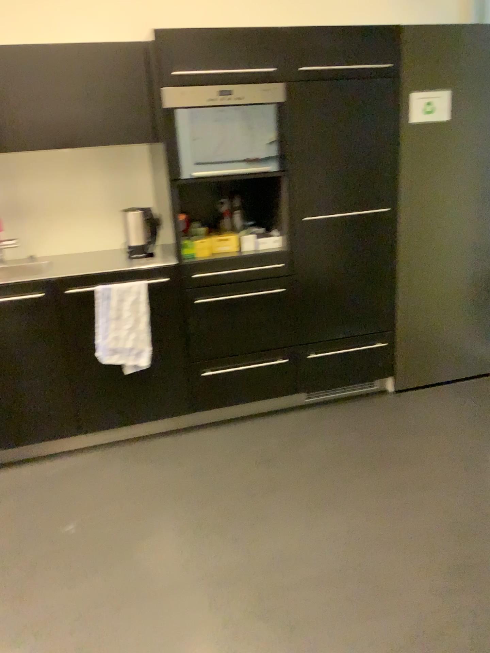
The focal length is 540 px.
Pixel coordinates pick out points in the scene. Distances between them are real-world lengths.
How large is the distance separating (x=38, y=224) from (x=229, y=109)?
121 centimetres

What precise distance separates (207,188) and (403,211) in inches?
43.6

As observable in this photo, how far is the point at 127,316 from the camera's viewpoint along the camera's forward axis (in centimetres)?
252

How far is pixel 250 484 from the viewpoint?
2355 millimetres

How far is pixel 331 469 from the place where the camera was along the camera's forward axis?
2428 millimetres

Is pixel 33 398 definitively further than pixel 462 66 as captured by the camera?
No

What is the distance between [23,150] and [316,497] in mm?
2018

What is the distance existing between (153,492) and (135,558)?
1.31 feet

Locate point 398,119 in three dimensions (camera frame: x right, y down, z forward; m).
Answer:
(0.76, -0.98, 2.68)

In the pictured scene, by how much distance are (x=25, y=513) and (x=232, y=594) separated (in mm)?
1000

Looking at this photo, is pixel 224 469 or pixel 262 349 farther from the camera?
pixel 262 349

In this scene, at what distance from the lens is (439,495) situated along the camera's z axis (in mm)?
2203

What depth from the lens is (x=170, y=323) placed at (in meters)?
2.63

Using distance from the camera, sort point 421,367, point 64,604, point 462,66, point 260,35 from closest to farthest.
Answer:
point 64,604
point 260,35
point 462,66
point 421,367

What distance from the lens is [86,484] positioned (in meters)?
2.42

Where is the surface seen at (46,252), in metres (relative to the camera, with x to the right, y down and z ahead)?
(-1.07, -0.36, 2.94)

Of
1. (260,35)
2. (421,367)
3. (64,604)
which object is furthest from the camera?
(421,367)

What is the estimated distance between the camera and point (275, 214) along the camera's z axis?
267cm

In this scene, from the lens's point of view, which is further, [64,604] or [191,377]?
[191,377]

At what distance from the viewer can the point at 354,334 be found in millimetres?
2957

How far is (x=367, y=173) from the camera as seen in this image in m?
2.72

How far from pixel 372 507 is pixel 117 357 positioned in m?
1.30

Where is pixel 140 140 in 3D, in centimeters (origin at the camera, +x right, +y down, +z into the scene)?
(-49, -85, 257)
